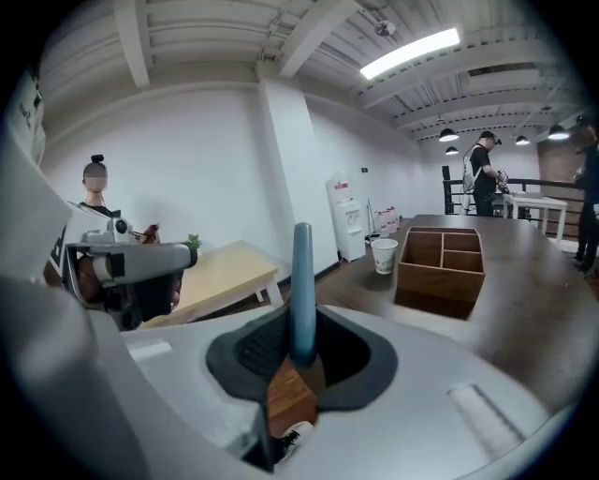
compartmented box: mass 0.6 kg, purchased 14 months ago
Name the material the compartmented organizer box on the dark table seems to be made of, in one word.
Wood
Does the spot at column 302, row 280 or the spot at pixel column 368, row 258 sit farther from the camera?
the spot at pixel column 368, row 258
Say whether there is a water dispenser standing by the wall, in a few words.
Yes, there is.
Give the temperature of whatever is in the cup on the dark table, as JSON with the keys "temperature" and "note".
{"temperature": null, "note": "The photo can't show how warm or cold the cup's contents are."}
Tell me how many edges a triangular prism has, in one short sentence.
A triangular prism has nine edges.
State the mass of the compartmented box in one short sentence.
The compartmented box has a mass of 0.6 kg.
